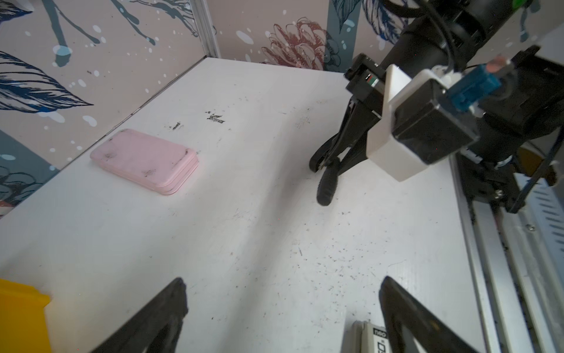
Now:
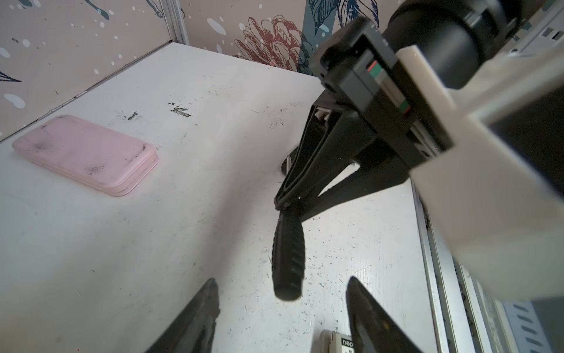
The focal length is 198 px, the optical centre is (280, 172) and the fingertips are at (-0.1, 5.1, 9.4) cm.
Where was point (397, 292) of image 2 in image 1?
[436, 288]
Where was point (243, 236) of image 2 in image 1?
[274, 228]
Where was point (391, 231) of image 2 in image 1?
[428, 225]
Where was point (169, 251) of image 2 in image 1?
[210, 242]
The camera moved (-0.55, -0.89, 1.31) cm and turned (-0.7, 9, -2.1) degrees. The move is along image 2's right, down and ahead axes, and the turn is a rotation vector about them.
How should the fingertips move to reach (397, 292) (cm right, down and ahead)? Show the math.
Same point in image 1: (436, 288)
Lens distortion: small, but non-square pixels can throw off triangulation
Depth by eye: about 25.2 cm
Right of the camera: about 15.0 cm
Down from the camera: about 14.3 cm
Offset = (right, down, depth) - fingertips = (15.0, 14.3, 25.2) - (-0.1, 5.1, 9.4) = (15.1, 9.2, 15.8) cm
Between the fingers? no
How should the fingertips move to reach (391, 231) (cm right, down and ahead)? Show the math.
Same point in image 1: (428, 225)
Lens distortion: small
With the camera's turn undone = (428, 225) rotated by (0.7, -9, 2.1) degrees = (382, 222)
Parallax in x = 382 - 391 = -9 px, too small to triangulate
Depth by eye: about 30.1 cm
Right of the camera: about 16.8 cm
Down from the camera: about 8.4 cm
Offset = (right, down, depth) - fingertips = (16.8, 8.4, 30.1) - (-0.1, 5.1, 9.4) = (16.9, 3.3, 20.7) cm
Between the fingers? no
